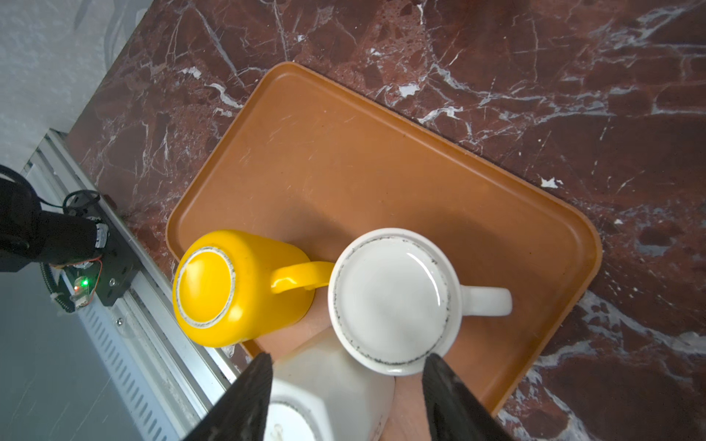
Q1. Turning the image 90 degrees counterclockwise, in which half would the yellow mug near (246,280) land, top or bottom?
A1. bottom

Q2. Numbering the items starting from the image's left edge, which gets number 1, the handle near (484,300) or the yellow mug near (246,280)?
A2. the yellow mug

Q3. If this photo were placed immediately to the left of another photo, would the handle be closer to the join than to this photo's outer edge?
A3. yes

